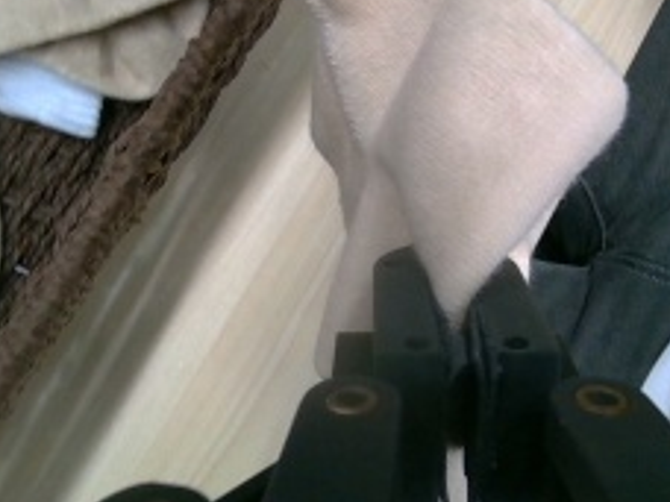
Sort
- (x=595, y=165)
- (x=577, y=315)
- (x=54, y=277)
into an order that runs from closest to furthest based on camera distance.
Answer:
1. (x=54, y=277)
2. (x=577, y=315)
3. (x=595, y=165)

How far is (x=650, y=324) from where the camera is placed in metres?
0.394

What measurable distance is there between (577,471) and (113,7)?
8.41 inches

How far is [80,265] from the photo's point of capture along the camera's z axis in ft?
0.472

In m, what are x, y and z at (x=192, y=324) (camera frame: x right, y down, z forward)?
(-0.056, 0.029, 0.255)

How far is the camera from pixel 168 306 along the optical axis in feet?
0.830

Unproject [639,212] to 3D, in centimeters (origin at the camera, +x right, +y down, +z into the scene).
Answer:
(21.1, -2.7, 42.8)

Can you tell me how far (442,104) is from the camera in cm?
10.2

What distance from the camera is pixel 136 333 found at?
24.9 cm

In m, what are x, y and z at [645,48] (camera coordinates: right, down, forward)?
(0.205, -0.134, 0.406)

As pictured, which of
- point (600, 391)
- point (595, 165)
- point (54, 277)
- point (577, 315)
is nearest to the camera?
point (600, 391)

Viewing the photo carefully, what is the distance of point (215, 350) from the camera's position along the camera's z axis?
25.7 cm

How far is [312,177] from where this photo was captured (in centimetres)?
27.0

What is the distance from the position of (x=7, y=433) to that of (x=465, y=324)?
7.96 inches

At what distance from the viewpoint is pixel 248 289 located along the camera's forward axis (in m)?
0.262

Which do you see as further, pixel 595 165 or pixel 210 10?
pixel 595 165

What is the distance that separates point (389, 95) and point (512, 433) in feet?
0.224

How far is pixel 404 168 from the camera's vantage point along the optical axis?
0.115 meters

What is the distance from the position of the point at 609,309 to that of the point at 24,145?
0.341 meters

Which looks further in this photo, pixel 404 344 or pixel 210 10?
pixel 210 10

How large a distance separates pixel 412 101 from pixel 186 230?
0.538 feet

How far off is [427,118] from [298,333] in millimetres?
173
